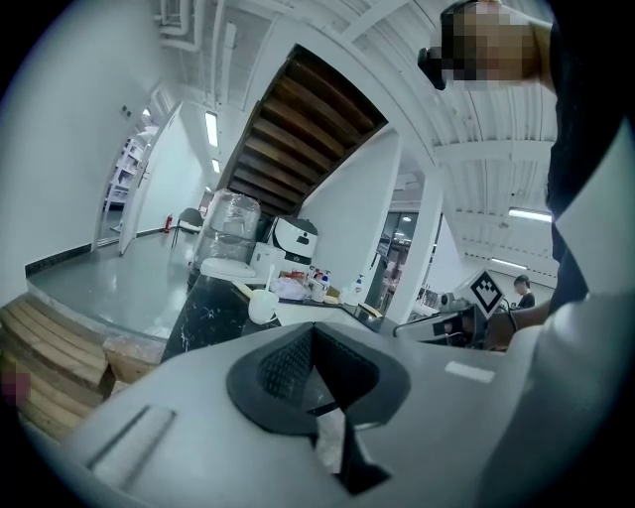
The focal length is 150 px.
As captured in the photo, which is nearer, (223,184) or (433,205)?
(433,205)

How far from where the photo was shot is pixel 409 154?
158.6 cm

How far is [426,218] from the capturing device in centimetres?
172.7

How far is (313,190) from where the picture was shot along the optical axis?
2318 mm

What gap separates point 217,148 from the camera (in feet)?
9.580

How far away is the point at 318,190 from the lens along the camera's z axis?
2.349 meters

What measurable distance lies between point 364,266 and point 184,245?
155.10 inches

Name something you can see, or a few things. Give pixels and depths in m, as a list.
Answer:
- cup [263, 309]: 0.382 m

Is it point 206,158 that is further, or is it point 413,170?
point 206,158

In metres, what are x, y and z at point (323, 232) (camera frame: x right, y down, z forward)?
(0.102, -0.261, 1.968)

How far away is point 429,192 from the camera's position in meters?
1.740

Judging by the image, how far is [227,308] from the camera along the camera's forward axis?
0.396m

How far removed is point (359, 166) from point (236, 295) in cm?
196.4

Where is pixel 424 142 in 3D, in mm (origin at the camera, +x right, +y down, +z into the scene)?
(1252, -1279, 1279)

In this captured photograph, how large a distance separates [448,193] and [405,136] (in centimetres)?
130.0

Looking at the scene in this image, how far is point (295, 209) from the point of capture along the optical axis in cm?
274.1

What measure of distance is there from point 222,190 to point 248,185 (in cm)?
101.5

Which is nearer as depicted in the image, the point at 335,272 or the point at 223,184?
the point at 335,272
